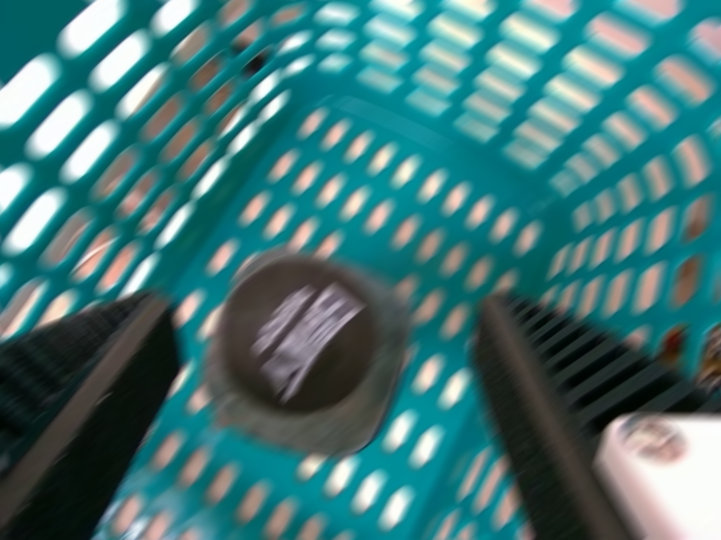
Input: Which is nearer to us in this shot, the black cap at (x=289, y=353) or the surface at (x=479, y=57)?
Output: black cap at (x=289, y=353)
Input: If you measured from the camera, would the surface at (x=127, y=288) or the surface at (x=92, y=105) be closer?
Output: surface at (x=92, y=105)
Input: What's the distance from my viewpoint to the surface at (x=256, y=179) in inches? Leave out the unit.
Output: 11.6
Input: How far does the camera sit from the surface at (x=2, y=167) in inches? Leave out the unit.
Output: 5.9
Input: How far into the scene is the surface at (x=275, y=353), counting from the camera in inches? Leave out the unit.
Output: 4.2
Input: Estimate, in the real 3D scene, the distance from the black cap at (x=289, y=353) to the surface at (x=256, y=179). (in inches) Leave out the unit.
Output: 8.3
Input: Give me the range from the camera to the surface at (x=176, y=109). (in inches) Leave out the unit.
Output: 8.4
